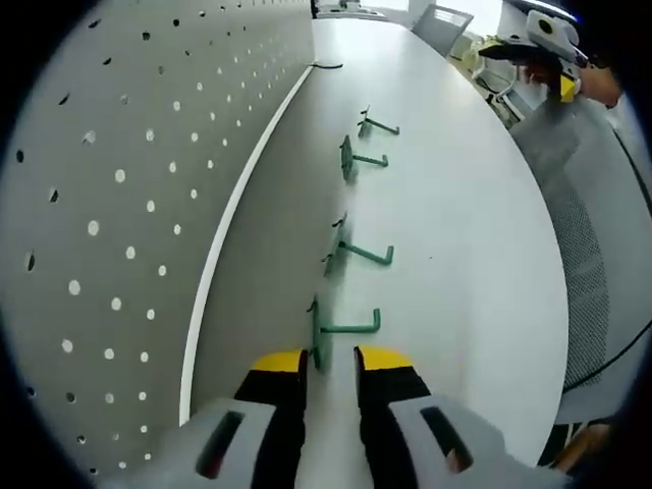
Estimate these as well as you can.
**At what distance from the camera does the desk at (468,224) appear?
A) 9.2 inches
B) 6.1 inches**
B)

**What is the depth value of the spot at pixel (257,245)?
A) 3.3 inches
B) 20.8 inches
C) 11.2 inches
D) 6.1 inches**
D)

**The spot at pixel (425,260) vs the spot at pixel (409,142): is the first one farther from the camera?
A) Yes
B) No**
B)

